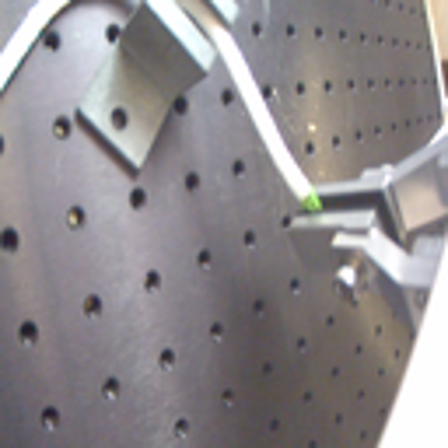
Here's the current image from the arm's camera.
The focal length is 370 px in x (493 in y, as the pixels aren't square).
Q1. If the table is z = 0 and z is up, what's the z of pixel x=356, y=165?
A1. 0 mm

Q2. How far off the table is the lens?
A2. 132 mm

